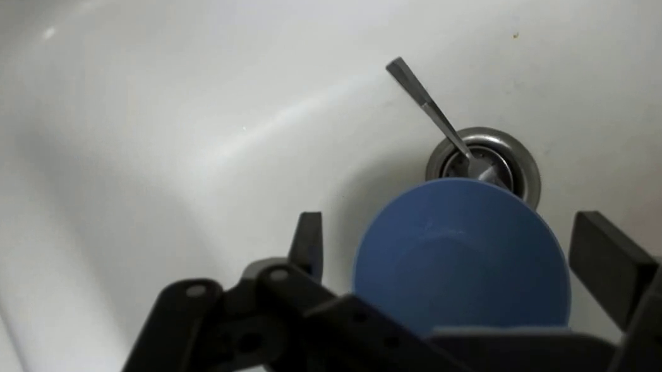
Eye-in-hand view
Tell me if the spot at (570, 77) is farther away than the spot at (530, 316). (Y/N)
Y
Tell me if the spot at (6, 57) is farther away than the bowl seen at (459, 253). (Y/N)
N
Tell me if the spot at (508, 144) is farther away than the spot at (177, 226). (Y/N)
Y
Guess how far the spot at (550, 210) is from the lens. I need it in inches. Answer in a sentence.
I'd estimate 17.1in.
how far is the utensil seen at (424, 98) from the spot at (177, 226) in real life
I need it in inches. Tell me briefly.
Somewhere around 10.3in.
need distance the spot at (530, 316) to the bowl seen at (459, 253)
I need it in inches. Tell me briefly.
Roughly 3.1in.
